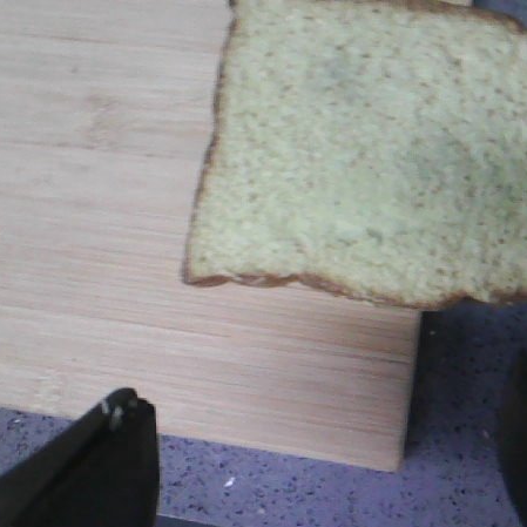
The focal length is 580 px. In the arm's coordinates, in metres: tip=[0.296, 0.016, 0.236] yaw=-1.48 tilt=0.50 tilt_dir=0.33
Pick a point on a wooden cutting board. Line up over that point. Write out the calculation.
Wooden cutting board: at (76, 102)
Where the gripper would land: (362, 386)
Gap right in the picture ~ -0.116 m
Gap up in the picture ~ 0.120 m
Picture right, in the arm's axes = (cos(yaw), sin(yaw)) = (cos(-1.48), sin(-1.48)) = (0.091, -0.996)
Picture up, in the arm's axes = (-sin(yaw), cos(yaw)) = (0.996, 0.091)
Move = gap right * picture right + gap up * picture up = -0.116 * (0.091, -0.996) + 0.120 * (0.996, 0.091) = (0.109, 0.126) m
Target = tip + move = (0.296, 0.016) + (0.109, 0.126) = (0.405, 0.142) m
Distance to move = sqrt(0.109**2 + 0.126**2) = 0.167 m
Lined up to begin with (within 0.02 m)? 0.167 >= 0.02, so no
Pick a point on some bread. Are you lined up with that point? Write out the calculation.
Bread: at (403, 157)
Where the gripper would land: (362, 386)
Gap right in the picture ~ 0.019 m
Gap up in the picture ~ 0.083 m
Picture right, in the arm's axes = (cos(yaw), sin(yaw)) = (cos(-1.48), sin(-1.48)) = (0.091, -0.996)
Picture up, in the arm's axes = (-sin(yaw), cos(yaw)) = (0.996, 0.091)
Move = gap right * picture right + gap up * picture up = 0.019 * (0.091, -0.996) + 0.083 * (0.996, 0.091) = (0.084, -0.011) m
Target = tip + move = (0.296, 0.016) + (0.084, -0.011) = (0.380, 0.005) m
Distance to move = sqrt(0.084**2 + (-0.011)**2) = 0.085 m
Lined up (within 0.02 m)? 0.085 >= 0.02, so no
